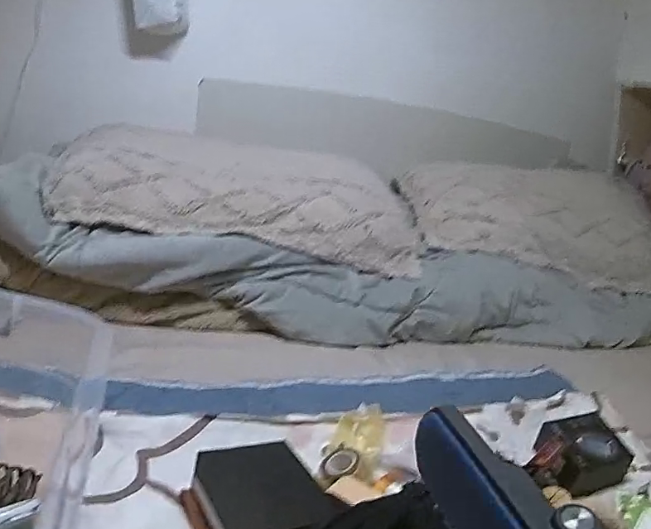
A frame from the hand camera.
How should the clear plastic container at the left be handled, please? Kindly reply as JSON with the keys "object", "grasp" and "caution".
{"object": "clear plastic container", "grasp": "grip the rim or a side wall gently but firmly and keep it level", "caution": "there are items inside, so avoid tipping it, and the transparent walls may be hard to detect"}
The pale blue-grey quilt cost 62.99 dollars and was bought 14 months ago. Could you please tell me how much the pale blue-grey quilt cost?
The pale blue-grey quilt cost 62.99 dollars.
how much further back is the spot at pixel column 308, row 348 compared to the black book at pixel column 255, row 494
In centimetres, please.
41.8
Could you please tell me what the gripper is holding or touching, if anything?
No gripper can be made out in the photo, so I can't see it holding or touching anything.
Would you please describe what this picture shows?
The picture shows a bed with a pale blue-grey quilt and two textured beige pillows or covers against a plain wall, with a clear plastic container, a black book-like item and assorted small objects on a patterned cloth in front.
